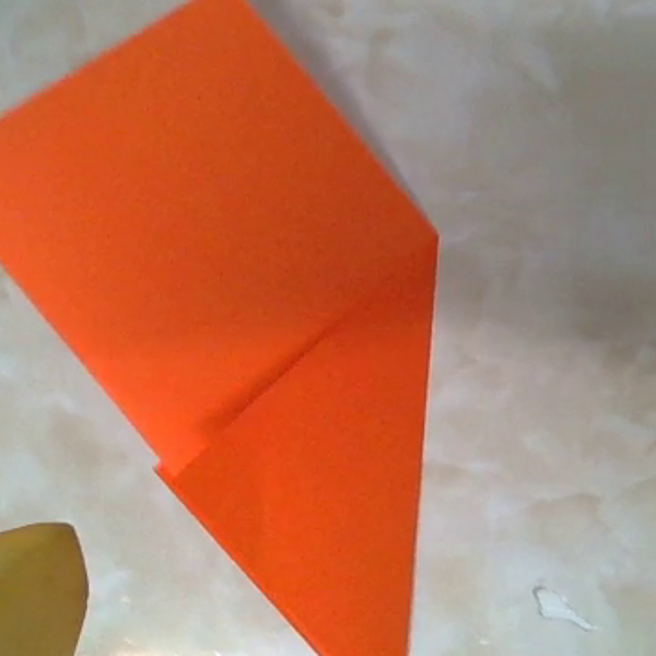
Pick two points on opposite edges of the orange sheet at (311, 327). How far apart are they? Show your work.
Physical size: about 9.6 cm
Opposite edges: (154, 448), (435, 232)
Size in the image = sqrt((435 - 154)^2 + (448 - 232)^2) = 354 px
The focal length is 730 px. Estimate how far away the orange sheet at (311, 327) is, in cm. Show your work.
Depth = focal length * physical size / size in the image = 730 * 9.6 / 354 = 19.8 cm
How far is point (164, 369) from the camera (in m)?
0.19
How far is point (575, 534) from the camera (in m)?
0.19
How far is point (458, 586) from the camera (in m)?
0.20
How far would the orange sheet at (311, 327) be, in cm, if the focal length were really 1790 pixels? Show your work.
Depth = focal length * physical size / size in the image = 1790 * 9.6 / 354 = 48.5 cm
